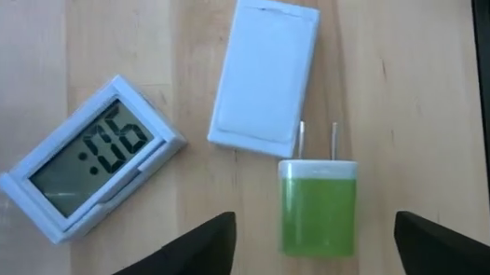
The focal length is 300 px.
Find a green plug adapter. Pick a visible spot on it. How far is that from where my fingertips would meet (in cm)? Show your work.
Where the fingertips would meet: at (318, 222), depth ≈ 11.0 cm
Green plug adapter: at (316, 206), depth ≈ 10.2 cm
Forward = object depth − fingertip depth = 10.2 − 11.0 = -0.8 cm
Right of the fingertips ≈ -0.1 cm
Down from the fingertips ≈ -0.7 cm
Total distance = √(forward² + right² + down²) = √((-0.8)² + (-0.1)² + (-0.7)²) = 1.1 cm
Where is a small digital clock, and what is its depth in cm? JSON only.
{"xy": [88, 158], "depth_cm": 11.6}
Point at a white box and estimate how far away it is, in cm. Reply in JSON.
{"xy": [265, 74], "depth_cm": 11.6}
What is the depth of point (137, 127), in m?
0.117
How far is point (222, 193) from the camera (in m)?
0.130
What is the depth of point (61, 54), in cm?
12.9
